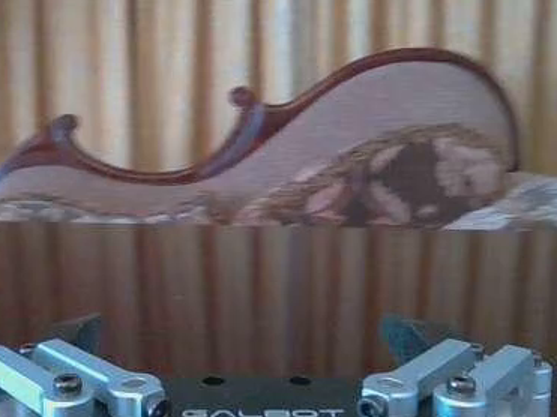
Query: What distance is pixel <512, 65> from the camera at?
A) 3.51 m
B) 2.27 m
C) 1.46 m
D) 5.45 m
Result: B
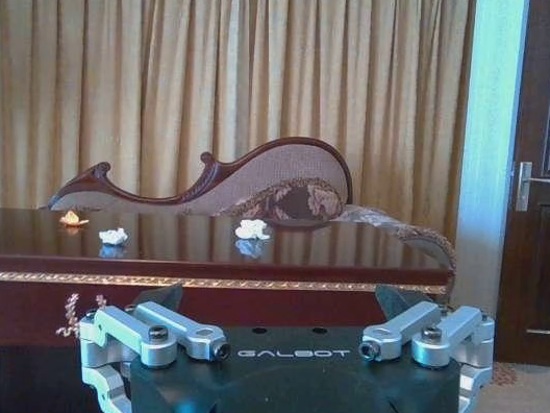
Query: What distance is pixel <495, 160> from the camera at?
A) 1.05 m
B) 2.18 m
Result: B
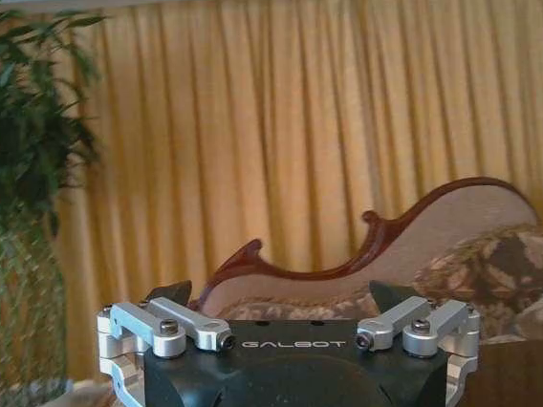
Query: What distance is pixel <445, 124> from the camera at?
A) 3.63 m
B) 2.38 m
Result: B
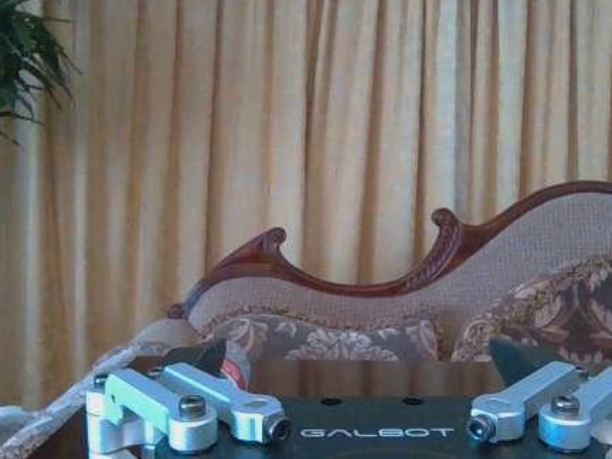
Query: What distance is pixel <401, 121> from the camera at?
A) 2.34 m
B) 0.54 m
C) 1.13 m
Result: A
